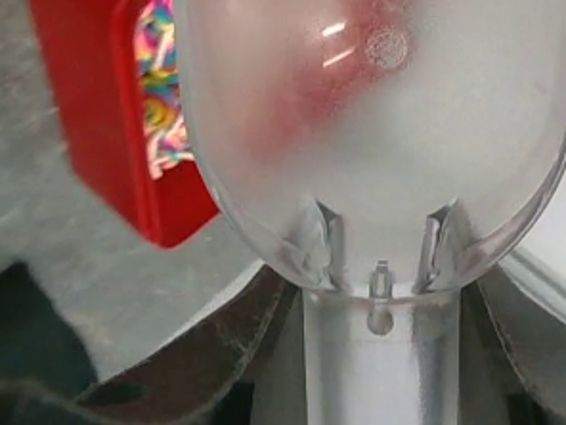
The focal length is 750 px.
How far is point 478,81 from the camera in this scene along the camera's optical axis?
98mm

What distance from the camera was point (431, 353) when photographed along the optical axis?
0.113m

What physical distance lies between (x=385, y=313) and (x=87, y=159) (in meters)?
0.277

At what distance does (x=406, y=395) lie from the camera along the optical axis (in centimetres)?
11.6

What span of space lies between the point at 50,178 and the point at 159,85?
2.92 inches

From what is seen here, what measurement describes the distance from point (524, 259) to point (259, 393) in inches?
29.47

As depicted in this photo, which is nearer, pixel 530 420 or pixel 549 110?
pixel 530 420

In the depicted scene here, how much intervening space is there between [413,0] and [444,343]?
51mm

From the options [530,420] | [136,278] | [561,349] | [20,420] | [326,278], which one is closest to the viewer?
[20,420]

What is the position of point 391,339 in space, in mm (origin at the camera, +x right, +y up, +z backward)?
(16, -19, -112)

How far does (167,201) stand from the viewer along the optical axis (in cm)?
39.9

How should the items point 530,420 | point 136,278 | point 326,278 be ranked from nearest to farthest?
point 530,420, point 326,278, point 136,278

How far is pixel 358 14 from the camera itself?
0.316ft

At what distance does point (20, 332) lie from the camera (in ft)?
1.312

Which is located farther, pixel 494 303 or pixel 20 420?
pixel 494 303

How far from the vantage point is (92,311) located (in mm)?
521

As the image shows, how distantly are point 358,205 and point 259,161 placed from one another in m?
0.015

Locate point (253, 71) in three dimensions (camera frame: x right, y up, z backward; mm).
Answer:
(-4, 19, -102)

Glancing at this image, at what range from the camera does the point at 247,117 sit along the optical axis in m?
0.104

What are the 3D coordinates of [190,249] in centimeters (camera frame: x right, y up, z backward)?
(-6.7, -2.7, -57.9)

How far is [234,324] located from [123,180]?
0.835 feet

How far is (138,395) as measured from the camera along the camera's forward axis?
72 mm

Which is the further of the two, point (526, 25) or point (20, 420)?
point (526, 25)
